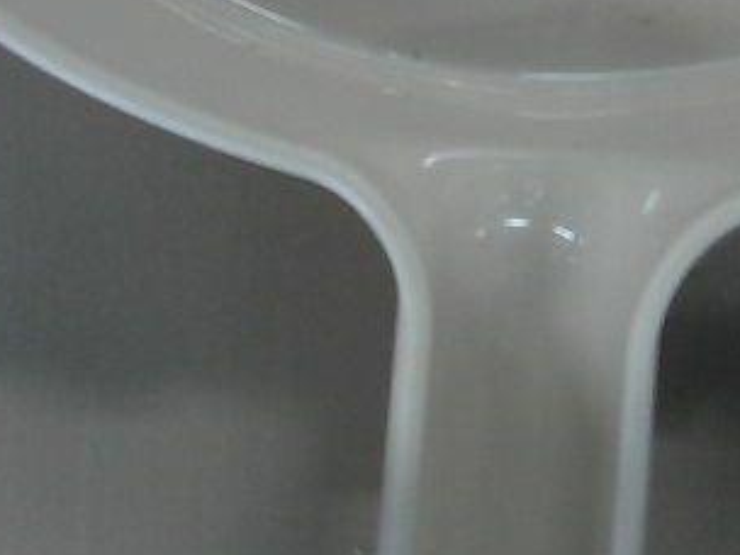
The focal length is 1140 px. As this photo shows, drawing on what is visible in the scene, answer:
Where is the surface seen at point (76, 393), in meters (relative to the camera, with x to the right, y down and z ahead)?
(-0.054, 0.021, 0.209)

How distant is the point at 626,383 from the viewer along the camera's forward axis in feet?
0.471

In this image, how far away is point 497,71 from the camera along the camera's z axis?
0.188 metres

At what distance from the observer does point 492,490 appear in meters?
0.148

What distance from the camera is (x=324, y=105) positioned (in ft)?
0.549

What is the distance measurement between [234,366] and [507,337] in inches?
2.82

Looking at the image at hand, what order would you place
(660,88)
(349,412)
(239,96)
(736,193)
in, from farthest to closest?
(349,412), (660,88), (239,96), (736,193)

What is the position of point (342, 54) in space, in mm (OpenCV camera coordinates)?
(-5, -36, 189)

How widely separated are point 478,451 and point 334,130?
47 millimetres

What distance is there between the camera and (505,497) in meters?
0.147

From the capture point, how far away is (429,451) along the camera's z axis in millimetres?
148

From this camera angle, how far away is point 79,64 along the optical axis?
143mm

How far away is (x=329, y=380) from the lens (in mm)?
205

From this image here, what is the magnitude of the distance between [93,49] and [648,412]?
86 millimetres

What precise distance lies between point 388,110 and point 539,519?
0.064 metres

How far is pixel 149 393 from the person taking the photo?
208mm

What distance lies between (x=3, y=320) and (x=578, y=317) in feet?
0.367

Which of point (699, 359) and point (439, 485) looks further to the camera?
point (699, 359)

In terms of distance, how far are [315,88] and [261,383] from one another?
5.8 cm

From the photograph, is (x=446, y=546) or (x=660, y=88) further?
(x=660, y=88)

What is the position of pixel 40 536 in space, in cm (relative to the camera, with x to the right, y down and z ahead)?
(-6.3, 4.9, 21.5)

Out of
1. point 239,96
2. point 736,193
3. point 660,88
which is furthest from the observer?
point 660,88
